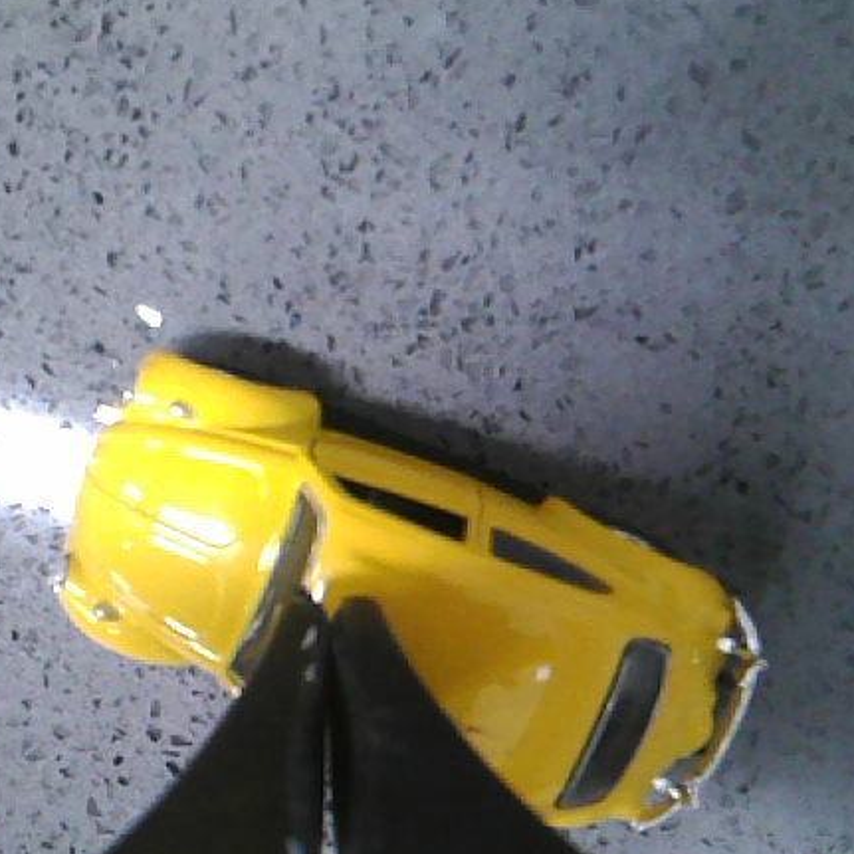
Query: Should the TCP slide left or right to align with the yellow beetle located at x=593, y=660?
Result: right
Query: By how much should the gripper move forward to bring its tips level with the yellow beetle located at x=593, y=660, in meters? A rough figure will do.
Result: 0.01 m
